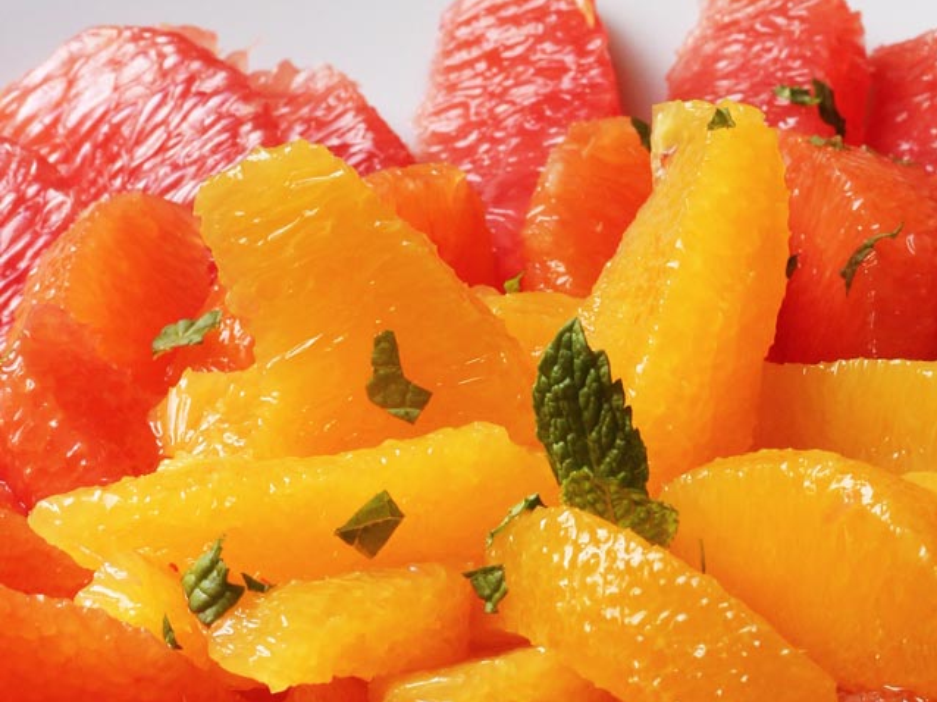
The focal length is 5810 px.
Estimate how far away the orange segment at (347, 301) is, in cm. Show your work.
Edges: (162, 414), (533, 417)
Physical size ~ 5.8 cm
Size in pixels = sqrt((533 - 162)**2 + (417 - 414)**2) = 371 px
Depth = focal length * physical size / size in pixels = 5810 * 5.8 / 371 = 90.8 cm
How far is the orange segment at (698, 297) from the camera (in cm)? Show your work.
Edges: (734, 103), (654, 494)
Physical size ~ 6.3 cm
Size in pixels = sqrt((734 - 654)**2 + (494 - 103)**2) = 399 px
Depth = focal length * physical size / size in pixels = 5810 * 6.3 / 399 = 91.7 cm
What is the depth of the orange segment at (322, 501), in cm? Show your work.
Edges: (45, 540), (553, 478)
Physical size ~ 7.8 cm
Size in pixels = sqrt((553 - 45)**2 + (540 - 478)**2) = 512 px
Depth = focal length * physical size / size in pixels = 5810 * 7.8 / 512 = 88.5 cm
